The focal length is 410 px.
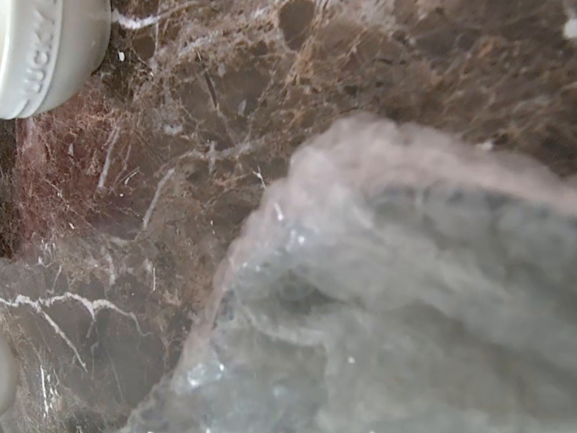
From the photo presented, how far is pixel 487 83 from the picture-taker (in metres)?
0.120

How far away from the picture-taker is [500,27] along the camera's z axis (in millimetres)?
118

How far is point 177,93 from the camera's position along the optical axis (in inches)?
7.86

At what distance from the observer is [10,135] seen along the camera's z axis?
1.133 ft

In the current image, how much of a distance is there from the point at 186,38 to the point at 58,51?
0.204 feet

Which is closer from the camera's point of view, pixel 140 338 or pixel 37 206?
pixel 140 338

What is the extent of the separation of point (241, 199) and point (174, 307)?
0.242 ft

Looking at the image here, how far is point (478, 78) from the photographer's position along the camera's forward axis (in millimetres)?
121

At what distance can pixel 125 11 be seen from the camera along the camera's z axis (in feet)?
0.734

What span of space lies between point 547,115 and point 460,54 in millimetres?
28

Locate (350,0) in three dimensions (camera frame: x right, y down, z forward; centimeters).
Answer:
(1.9, -6.6, 14.3)

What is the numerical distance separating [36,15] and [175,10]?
2.42 inches

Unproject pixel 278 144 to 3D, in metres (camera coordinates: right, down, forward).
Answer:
(-0.005, -0.026, 0.164)

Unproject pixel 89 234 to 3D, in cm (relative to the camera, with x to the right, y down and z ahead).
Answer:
(-13.4, 1.2, 26.4)

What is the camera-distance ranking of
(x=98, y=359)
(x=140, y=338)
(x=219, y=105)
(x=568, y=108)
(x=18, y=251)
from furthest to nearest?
(x=18, y=251)
(x=98, y=359)
(x=140, y=338)
(x=219, y=105)
(x=568, y=108)

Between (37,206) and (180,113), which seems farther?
(37,206)

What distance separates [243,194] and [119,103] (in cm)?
10.9

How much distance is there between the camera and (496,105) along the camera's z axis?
119 millimetres

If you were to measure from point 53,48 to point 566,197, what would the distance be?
0.677 ft

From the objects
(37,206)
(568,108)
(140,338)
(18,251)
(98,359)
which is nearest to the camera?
(568,108)

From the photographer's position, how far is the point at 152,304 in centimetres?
22.3

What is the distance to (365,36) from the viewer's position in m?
0.140

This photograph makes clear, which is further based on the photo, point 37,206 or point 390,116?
point 37,206
